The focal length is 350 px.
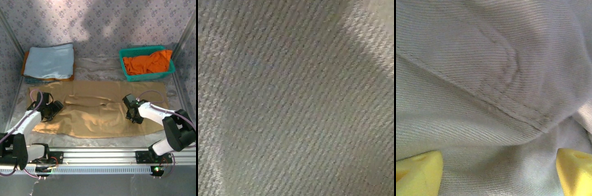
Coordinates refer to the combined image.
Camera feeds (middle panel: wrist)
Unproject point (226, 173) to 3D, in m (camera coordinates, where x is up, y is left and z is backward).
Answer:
(-0.018, 0.017, -0.085)

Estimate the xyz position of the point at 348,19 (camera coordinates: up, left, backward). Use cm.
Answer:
(1.8, -1.2, -8.1)

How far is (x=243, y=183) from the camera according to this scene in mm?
85

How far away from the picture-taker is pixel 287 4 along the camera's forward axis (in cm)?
8.1

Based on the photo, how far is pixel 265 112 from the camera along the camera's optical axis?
0.275ft

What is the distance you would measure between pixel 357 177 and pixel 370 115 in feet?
0.051

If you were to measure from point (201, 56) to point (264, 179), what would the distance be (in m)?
0.032

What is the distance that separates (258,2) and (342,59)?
23mm

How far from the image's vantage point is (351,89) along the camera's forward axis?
8.2 cm

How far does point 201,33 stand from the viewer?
0.082m

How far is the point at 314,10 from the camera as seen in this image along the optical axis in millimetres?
81

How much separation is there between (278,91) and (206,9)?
24 mm

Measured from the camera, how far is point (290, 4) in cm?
8.1

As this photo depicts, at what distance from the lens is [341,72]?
0.082 m

